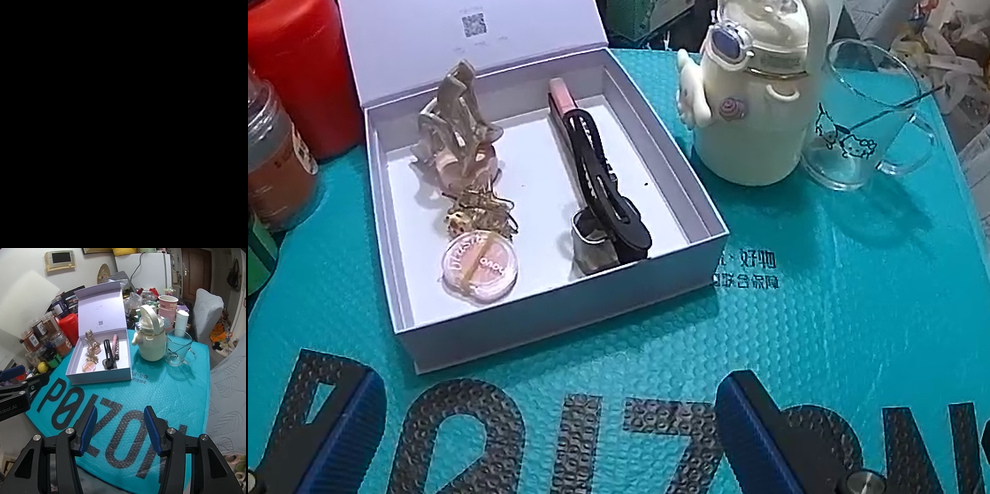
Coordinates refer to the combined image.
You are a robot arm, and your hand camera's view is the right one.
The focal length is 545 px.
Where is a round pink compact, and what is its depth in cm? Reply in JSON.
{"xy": [480, 261], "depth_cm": 39.4}
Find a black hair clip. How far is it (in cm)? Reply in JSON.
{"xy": [602, 189], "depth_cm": 35.9}
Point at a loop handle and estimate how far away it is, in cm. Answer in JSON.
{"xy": [817, 7], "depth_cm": 28.8}
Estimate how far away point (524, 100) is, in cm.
48.5
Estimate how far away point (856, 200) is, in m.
0.42
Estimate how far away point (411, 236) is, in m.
0.42
